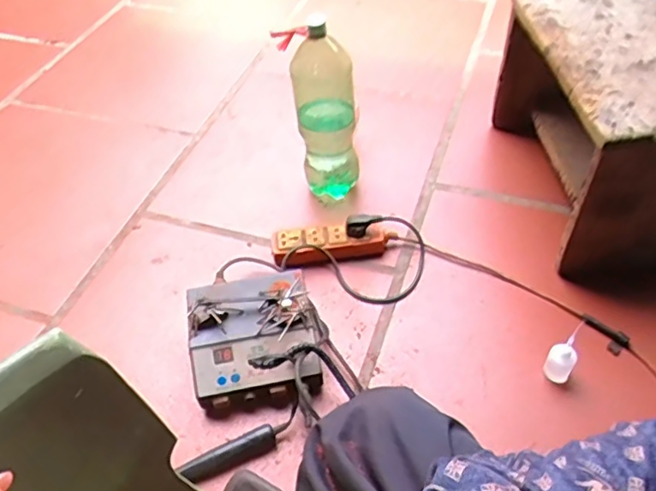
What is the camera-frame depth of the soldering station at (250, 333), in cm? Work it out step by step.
Edge pixels: (188, 353), (319, 331)
True span across the view ≈ 19.8 cm
Span in pixels = √((319 − 188)² + (353 − 331)²) = 133 px
Focal length ≈ 590 px
Depth = focal length × true span / span in pixels = 590 × 19.8 / 133 = 87.8 cm
